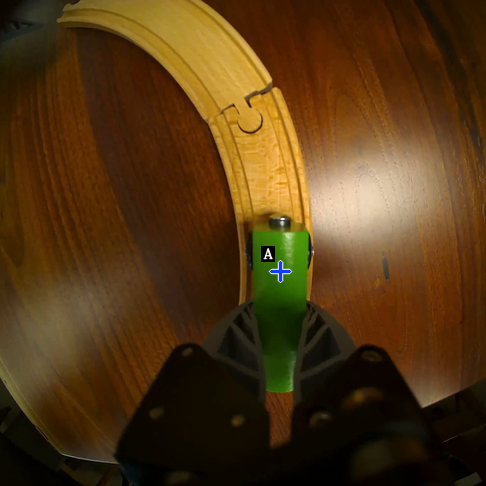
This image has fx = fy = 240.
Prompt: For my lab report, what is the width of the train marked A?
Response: 2.3 cm

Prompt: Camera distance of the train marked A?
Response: 9.6 cm from the camera.

